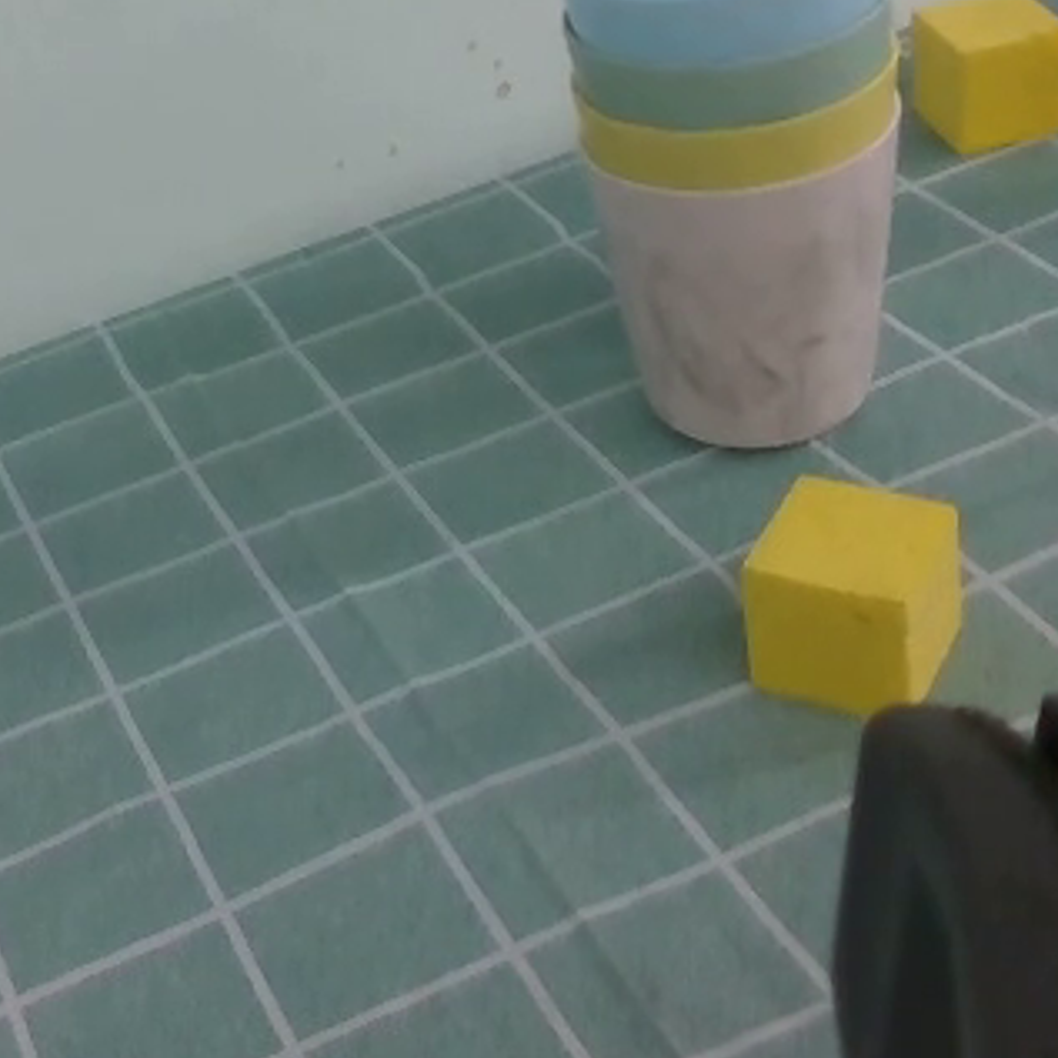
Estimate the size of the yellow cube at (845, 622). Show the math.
Physical span ≈ 4.9 cm
Opposite edges: (828, 704), (874, 489)
Span in the image = √((874 - 828)² + (704 - 489)²) = 220 px
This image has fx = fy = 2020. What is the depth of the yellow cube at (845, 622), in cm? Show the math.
Distance from the camera = focal length × physical span / span in the image = 2020 × 4.9 / 220 = 45.0 cm
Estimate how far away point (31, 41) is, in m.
0.616
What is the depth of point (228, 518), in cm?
56.2
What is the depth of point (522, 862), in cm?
43.5
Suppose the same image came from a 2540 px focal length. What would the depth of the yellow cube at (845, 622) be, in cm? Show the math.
Distance from the camera = focal length × physical span / span in the image = 2540 × 4.9 / 220 = 56.6 cm
